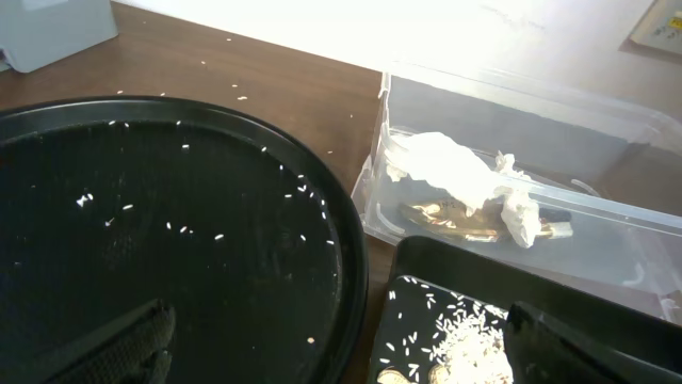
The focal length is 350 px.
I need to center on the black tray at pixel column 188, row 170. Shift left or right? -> Left.
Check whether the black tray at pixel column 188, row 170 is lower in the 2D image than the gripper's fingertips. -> No.
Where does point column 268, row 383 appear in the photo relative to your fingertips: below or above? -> Below.
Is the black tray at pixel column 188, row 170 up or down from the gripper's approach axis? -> Down.
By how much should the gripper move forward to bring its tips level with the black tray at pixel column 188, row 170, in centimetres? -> 22.9 cm.
